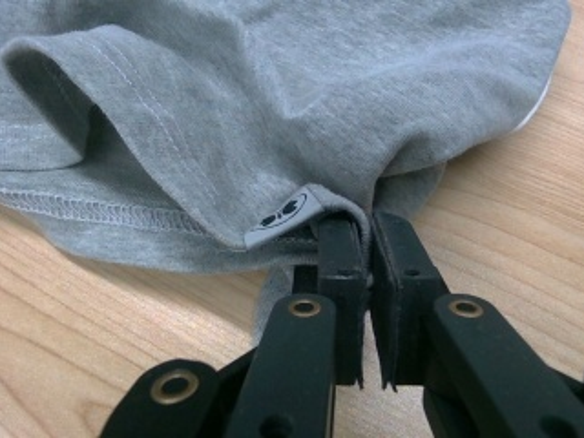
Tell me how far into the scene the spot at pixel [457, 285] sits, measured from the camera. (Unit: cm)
approx. 13.3 centimeters

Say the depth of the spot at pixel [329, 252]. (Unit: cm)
approx. 8.5 centimeters

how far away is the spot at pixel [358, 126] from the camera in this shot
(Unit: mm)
approx. 113 millimeters

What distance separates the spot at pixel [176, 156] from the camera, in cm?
approx. 11.3 centimeters

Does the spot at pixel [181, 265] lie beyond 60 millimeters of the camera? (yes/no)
yes

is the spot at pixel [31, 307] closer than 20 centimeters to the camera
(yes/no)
yes

